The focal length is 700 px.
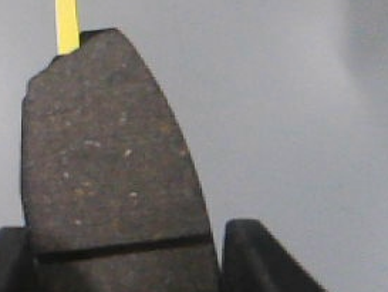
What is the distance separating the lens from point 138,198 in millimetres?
137

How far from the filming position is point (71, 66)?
0.16m

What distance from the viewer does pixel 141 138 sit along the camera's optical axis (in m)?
0.14

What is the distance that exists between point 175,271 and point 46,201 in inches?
1.12

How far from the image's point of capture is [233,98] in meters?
1.58

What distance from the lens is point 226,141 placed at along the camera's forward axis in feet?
4.88

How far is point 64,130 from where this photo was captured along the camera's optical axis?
14.6cm

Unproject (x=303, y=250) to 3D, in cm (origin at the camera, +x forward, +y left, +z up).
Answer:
(131.3, -19.6, -18.7)

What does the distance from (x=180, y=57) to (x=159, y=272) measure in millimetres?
1564

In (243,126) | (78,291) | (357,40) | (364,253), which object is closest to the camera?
(78,291)

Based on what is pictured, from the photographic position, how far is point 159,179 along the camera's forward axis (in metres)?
0.14

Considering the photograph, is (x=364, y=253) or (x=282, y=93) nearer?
(x=364, y=253)

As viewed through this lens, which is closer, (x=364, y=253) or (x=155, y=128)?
(x=155, y=128)

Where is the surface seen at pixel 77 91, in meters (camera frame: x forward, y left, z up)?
(0.152, 0.026, 0.012)

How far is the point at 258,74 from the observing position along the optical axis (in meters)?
1.64

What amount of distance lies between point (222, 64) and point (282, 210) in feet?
1.43

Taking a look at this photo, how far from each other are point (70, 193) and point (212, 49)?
5.189ft

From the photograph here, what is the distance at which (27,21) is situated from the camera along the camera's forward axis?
1.75 m

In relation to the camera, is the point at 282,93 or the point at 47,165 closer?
the point at 47,165

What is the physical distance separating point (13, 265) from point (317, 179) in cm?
133.7

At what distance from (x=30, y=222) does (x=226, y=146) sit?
1350mm

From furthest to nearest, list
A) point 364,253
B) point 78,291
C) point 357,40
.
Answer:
point 357,40 → point 364,253 → point 78,291

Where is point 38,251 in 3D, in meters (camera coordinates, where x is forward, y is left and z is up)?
(0.130, 0.029, -0.020)
